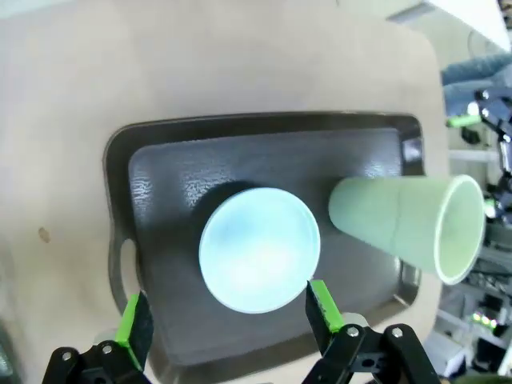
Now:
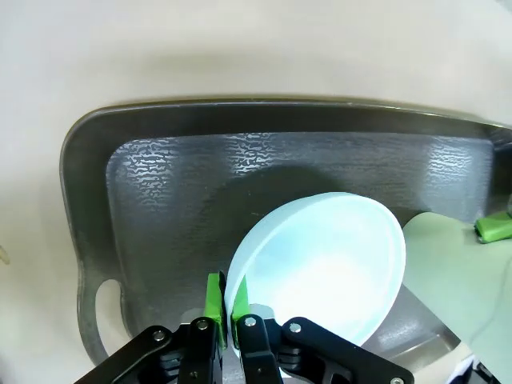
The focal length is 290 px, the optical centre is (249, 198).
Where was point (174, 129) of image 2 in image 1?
[170, 137]
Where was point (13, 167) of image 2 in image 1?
[59, 168]
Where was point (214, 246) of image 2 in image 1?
[197, 213]
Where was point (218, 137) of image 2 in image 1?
[195, 142]
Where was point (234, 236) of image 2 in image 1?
[209, 205]
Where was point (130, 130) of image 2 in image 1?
[144, 139]
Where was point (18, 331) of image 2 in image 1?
[47, 304]
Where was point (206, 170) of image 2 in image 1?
[189, 163]
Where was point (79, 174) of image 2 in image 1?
[114, 165]
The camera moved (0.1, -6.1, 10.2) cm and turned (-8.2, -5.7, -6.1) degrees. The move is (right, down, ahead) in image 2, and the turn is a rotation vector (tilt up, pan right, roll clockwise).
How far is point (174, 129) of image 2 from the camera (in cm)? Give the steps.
Match in image 1: (170, 137)
Lens distortion: small
Without the rotation = (170, 137) rotated by (8.2, 5.7, 6.1) degrees = (207, 87)
Disparity in y = 87 − 129 = -42 px
Pixels from centre = 87 − 198 = -111 px
Depth = (focal length × move down − pixels from centre × move ahead) ÷ disparity = (290 × (-6.1) − (-111) × 10.2) ÷ (-42) = (-1769 − (-1132.2)) ÷ (-42) = -636.8 ÷ (-42) = 15.2 cm
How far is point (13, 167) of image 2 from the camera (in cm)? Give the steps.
Match in image 1: (59, 168)
Lens distortion: too large to triangulate
Depth ≈ 14.1 cm
